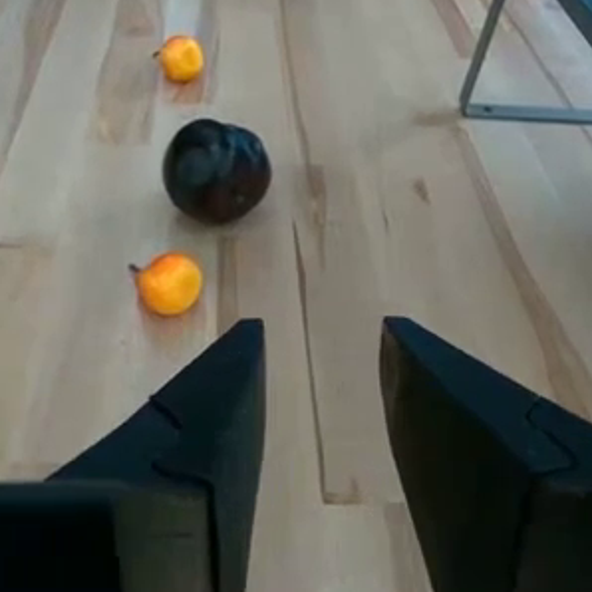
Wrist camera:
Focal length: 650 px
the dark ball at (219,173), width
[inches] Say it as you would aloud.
Two inches.

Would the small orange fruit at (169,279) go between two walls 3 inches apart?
Yes.

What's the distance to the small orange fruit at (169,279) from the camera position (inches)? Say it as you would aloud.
Twelve inches.

